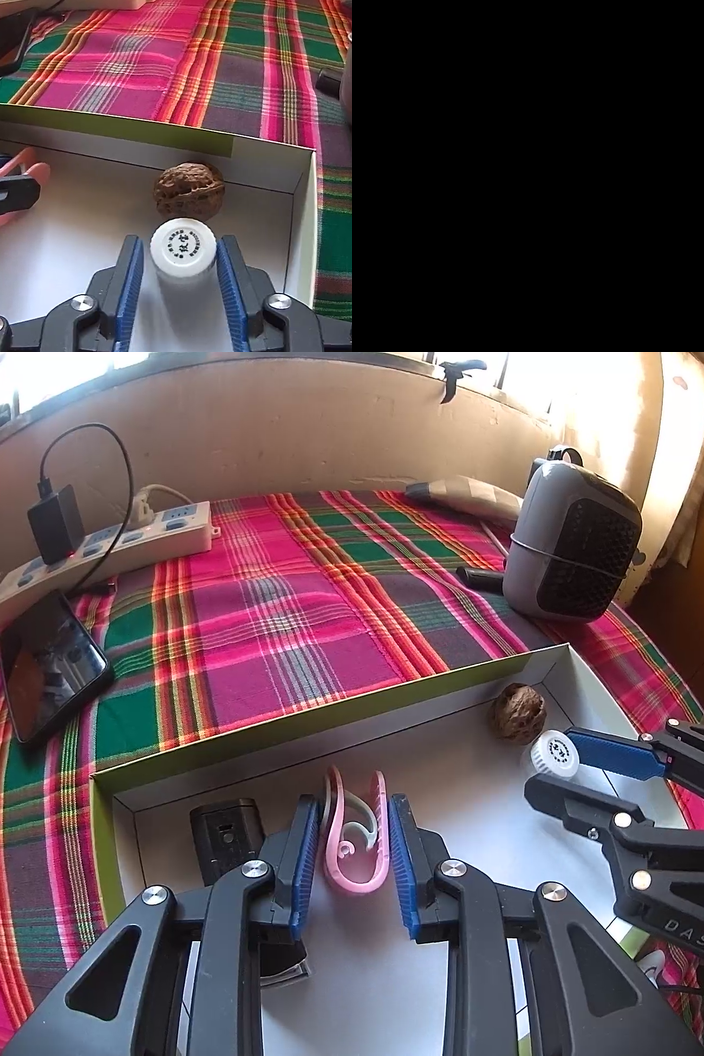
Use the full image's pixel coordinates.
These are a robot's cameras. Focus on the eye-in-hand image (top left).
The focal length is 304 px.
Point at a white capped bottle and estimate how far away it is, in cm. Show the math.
Position in the image: (183, 247)
Opposite edges: (149, 248), (216, 248)
Size in pixels = 216 - 149 = 67 px
Actual size: about 2.6 cm
Distance from the camera = focal length * actual size / size in pixels = 304 * 2.6 / 67 = 11.8 cm
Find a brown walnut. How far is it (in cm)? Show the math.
Position in the image: (189, 190)
Opposite edges: (153, 188), (224, 193)
Size in pixels = sqrt((224 - 153)^2 + (193 - 188)^2) = 71 px
Actual size: about 3.1 cm
Distance from the camera = focal length * actual size / size in pixels = 304 * 3.1 / 71 = 13.3 cm
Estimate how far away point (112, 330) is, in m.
0.071
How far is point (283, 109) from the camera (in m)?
0.194
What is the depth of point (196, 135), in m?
0.137
